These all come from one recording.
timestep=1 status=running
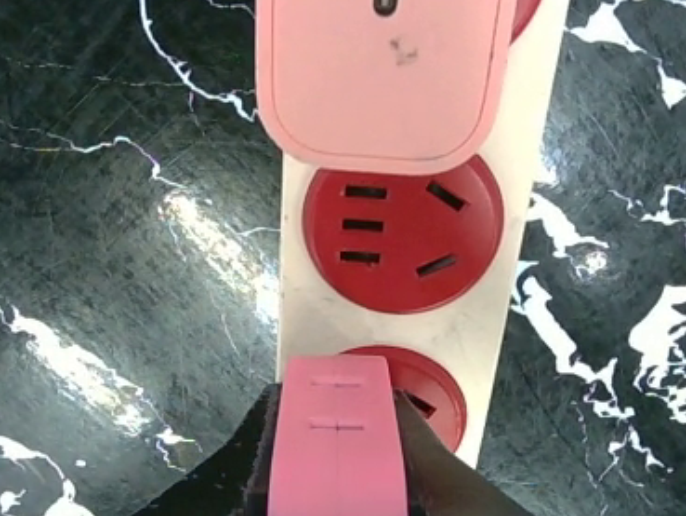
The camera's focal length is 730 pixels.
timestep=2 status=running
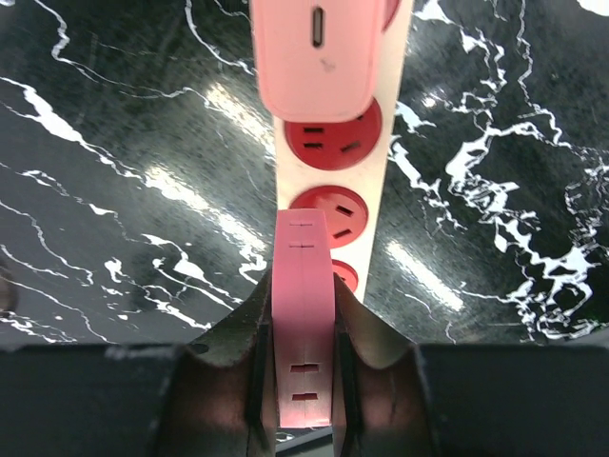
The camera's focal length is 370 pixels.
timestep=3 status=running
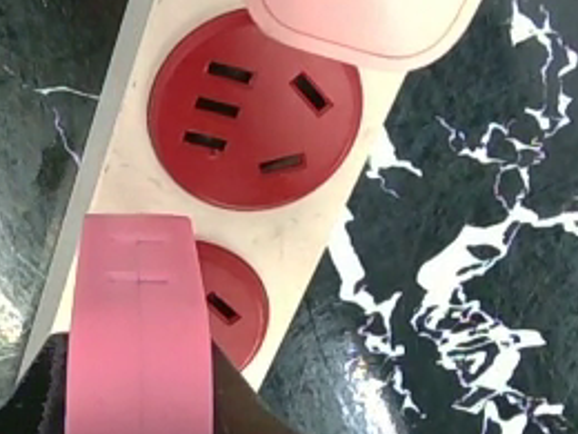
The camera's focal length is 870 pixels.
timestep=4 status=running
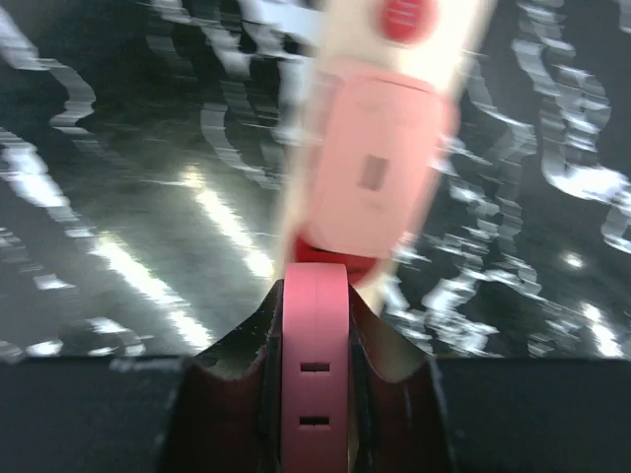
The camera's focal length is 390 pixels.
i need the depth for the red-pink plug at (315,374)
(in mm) 99 mm
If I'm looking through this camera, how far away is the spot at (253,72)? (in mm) 144 mm
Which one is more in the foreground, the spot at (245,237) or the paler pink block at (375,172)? the paler pink block at (375,172)
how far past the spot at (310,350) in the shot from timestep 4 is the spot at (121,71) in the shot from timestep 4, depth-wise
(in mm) 43 mm
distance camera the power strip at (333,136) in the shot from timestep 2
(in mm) 141 mm
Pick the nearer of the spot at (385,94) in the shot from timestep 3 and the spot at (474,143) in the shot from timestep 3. the spot at (385,94) in the shot from timestep 3
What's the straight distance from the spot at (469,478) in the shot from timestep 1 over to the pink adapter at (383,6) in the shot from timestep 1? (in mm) 59 mm
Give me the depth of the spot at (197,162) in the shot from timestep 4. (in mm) 159 mm
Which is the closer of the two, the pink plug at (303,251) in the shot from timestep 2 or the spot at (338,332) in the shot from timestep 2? the spot at (338,332) in the shot from timestep 2
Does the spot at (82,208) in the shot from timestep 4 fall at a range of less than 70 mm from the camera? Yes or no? no
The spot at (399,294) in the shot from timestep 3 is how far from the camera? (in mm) 214 mm
